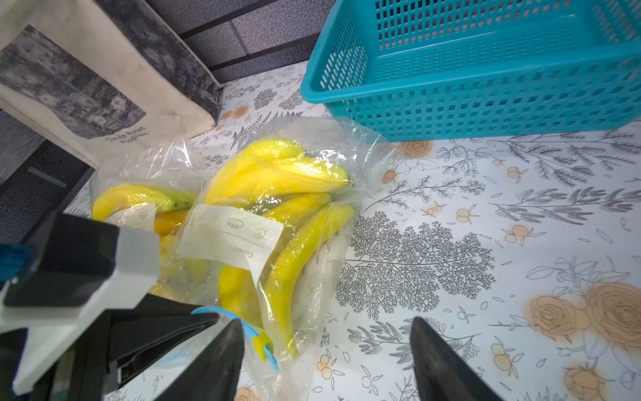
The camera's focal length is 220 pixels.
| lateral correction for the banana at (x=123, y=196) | Left |
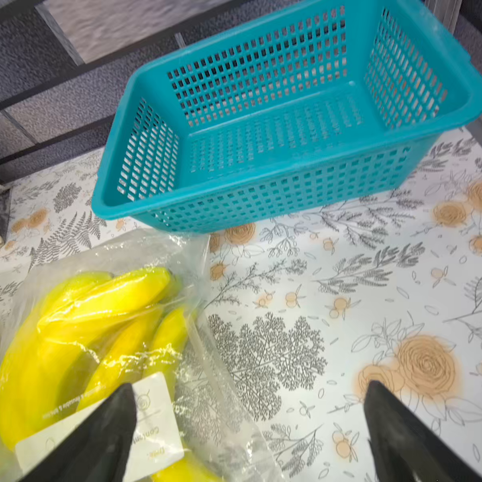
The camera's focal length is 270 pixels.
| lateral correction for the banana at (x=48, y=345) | Left |
